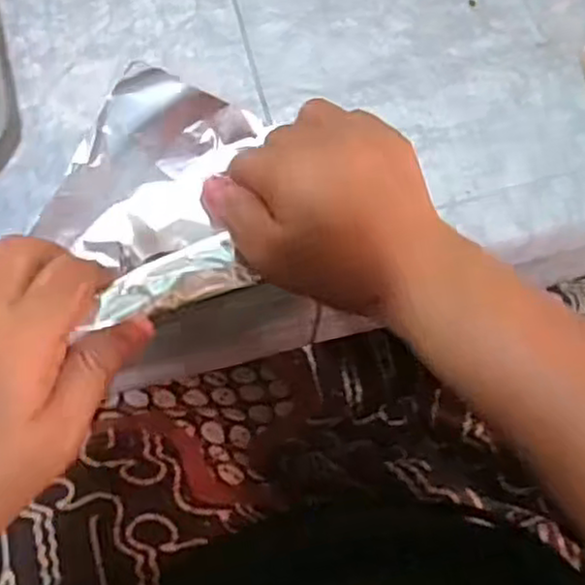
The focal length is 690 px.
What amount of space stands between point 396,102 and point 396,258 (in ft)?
0.480

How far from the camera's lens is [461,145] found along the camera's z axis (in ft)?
1.267

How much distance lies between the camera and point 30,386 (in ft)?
0.922

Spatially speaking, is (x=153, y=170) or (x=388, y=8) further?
(x=388, y=8)

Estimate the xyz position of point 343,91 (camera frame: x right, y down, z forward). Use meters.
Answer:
(0.030, -0.121, 0.398)

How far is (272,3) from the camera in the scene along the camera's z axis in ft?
1.387

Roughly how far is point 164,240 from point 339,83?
0.465ft

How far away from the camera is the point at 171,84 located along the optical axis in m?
0.331

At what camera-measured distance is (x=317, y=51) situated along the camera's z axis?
40.9cm

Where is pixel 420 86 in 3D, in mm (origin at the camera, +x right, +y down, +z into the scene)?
(78, -125, 401)

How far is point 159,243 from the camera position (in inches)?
14.15

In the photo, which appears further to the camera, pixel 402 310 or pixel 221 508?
pixel 221 508

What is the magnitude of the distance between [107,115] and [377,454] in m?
0.294

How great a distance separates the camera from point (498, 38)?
0.422 m

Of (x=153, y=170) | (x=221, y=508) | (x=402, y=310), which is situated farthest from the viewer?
(x=221, y=508)

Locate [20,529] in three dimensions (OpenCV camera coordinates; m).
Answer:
(-0.162, 0.135, 0.468)

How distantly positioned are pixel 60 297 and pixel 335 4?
0.259 meters

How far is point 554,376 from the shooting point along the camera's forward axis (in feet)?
0.953

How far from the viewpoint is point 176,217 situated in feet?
1.181

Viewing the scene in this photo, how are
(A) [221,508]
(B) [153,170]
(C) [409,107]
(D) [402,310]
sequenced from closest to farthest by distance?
1. (D) [402,310]
2. (B) [153,170]
3. (C) [409,107]
4. (A) [221,508]

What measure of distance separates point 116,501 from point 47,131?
230mm

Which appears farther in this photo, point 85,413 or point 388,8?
point 388,8

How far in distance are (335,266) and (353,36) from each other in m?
0.199
